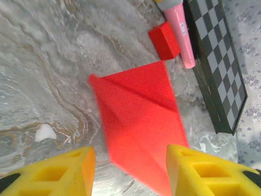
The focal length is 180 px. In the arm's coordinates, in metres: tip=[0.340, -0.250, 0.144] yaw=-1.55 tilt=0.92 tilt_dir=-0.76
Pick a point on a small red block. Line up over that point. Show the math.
Small red block: pixel (164, 40)
Where the gripper would land: (47, 134)
Gap right in the picture ≈ 0.172 m
Gap up in the picture ≈ 0.147 m
Picture right, in the arm's axes = (cos(yaw), sin(yaw)) = (cos(-1.55), sin(-1.55)) = (0.021, -1.000)
Picture up, in the arm's axes = (-sin(yaw), cos(yaw)) = (1.000, 0.021)
Move = gap right · picture right + gap up · picture up = 0.172 · (0.021, -1.000) + 0.147 · (1.000, 0.021) = (0.151, -0.169) m
Goal = tip + move = (0.340, -0.250) + (0.151, -0.169) = (0.491, -0.419) m
Length of the move = √(0.151² + (-0.169)²) = 0.227 m
Lined up already (within 0.02 m)? 0.227 ≥ 0.02, so no
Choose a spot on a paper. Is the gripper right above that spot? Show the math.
Paper: pixel (138, 110)
Where the gripper would land: (47, 134)
Gap right in the picture ≈ 0.072 m
Gap up in the picture ≈ 0.026 m
Picture right, in the arm's axes = (cos(yaw), sin(yaw)) = (cos(-1.55), sin(-1.55)) = (0.021, -1.000)
Picture up, in the arm's axes = (-sin(yaw), cos(yaw)) = (1.000, 0.021)
Move = gap right · picture right + gap up · picture up = 0.072 · (0.021, -1.000) + 0.026 · (1.000, 0.021) = (0.028, -0.071) m
Goal = tip + move = (0.340, -0.250) + (0.028, -0.071) = (0.368, -0.321) m
Length of the move = √(0.028² + (-0.071)²) = 0.076 m
Lined up (within 0.02 m)? 0.076 ≥ 0.02, so no
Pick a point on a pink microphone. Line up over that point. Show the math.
Pink microphone: pixel (178, 21)
Where the gripper would land: (47, 134)
Gap right in the picture ≈ 0.207 m
Gap up in the picture ≈ 0.194 m
Picture right, in the arm's axes = (cos(yaw), sin(yaw)) = (cos(-1.55), sin(-1.55)) = (0.021, -1.000)
Picture up, in the arm's axes = (-sin(yaw), cos(yaw)) = (1.000, 0.021)
Move = gap right · picture right + gap up · picture up = 0.207 · (0.021, -1.000) + 0.194 · (1.000, 0.021) = (0.198, -0.203) m
Goal = tip + move = (0.340, -0.250) + (0.198, -0.203) = (0.538, -0.453) m
Length of the move = √(0.198² + (-0.203)²) = 0.284 m
Lined up already (within 0.02 m)? 0.284 ≥ 0.02, so no
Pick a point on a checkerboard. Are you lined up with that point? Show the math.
Checkerboard: pixel (219, 57)
Where the gripper would land: (47, 134)
Gap right in the picture ≈ 0.365 m
Gap up in the picture ≈ 0.158 m
Picture right, in the arm's axes = (cos(yaw), sin(yaw)) = (cos(-1.55), sin(-1.55)) = (0.021, -1.000)
Picture up, in the arm's axes = (-sin(yaw), cos(yaw)) = (1.000, 0.021)
Move = gap right · picture right + gap up · picture up = 0.365 · (0.021, -1.000) + 0.158 · (1.000, 0.021) = (0.166, -0.362) m
Goal = tip + move = (0.340, -0.250) + (0.166, -0.362) = (0.506, -0.612) m
Length of the move = √(0.166² + (-0.362)²) = 0.398 m
Lined up (within 0.02 m)? 0.398 ≥ 0.02, so no
